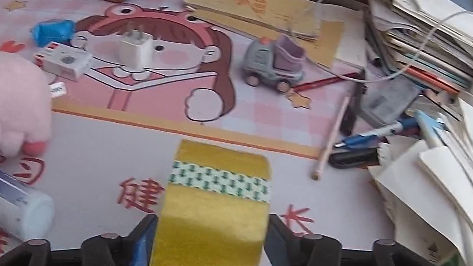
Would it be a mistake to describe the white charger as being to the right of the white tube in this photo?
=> no
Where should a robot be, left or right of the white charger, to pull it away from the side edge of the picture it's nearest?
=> right
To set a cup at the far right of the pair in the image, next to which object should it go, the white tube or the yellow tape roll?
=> the yellow tape roll
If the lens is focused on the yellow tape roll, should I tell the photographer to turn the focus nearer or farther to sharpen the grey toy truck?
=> farther
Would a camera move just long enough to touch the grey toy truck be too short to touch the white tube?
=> no
